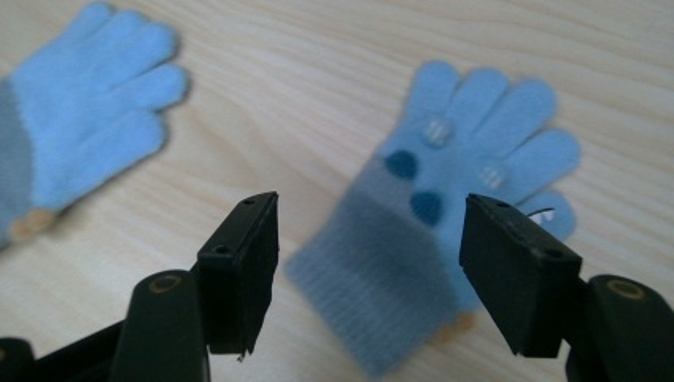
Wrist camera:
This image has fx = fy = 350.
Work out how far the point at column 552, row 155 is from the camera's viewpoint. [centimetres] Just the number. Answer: 14.4
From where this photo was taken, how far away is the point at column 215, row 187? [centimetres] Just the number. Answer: 15.7
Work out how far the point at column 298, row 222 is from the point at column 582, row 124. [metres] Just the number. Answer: 0.128
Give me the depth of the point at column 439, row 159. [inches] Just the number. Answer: 5.7
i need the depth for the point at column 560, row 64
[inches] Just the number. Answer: 5.9
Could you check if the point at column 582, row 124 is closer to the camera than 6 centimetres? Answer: No
